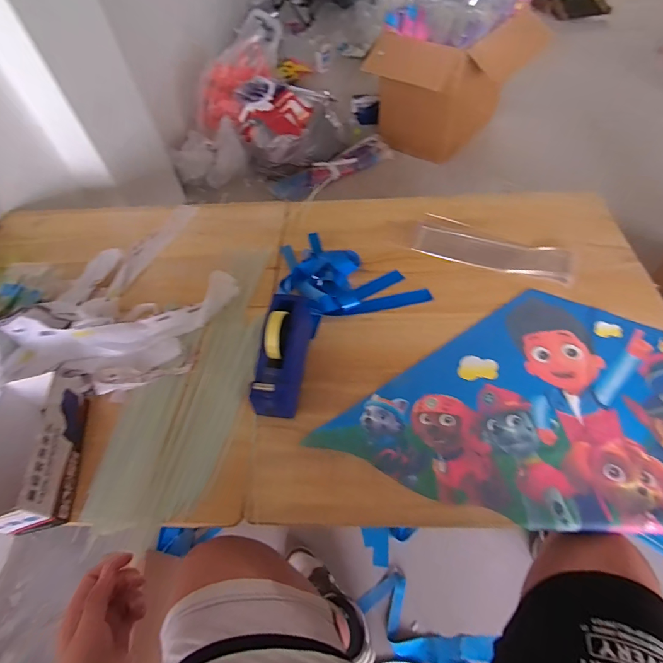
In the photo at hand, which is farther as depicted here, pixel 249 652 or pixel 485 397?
pixel 485 397

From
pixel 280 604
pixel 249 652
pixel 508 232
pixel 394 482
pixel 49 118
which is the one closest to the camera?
pixel 249 652

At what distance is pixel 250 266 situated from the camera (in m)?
0.854

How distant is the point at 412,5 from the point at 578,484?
183.8cm

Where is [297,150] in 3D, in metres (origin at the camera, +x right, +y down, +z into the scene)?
(-0.156, -0.840, 1.763)

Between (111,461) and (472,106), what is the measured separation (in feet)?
6.291

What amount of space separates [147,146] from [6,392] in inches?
53.78

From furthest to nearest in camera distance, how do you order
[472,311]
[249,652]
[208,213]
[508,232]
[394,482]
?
[208,213] > [508,232] > [472,311] > [394,482] > [249,652]

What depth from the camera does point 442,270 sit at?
0.836m

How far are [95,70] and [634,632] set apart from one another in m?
1.940

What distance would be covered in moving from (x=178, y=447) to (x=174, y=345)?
0.200m

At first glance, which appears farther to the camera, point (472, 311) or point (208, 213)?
point (208, 213)

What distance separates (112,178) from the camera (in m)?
1.428

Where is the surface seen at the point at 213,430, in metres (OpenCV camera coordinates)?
(-0.199, 0.166, 0.641)

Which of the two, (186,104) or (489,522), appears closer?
(489,522)

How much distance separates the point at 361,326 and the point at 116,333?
1.509ft

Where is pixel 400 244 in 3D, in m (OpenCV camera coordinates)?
(0.161, -0.203, 0.889)

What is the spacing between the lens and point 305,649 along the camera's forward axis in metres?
0.464

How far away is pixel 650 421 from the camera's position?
2.009 ft

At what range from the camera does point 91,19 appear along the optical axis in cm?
127.0

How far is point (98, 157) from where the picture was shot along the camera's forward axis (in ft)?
4.386

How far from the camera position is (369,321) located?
30.01 inches

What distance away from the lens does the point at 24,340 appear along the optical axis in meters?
0.672
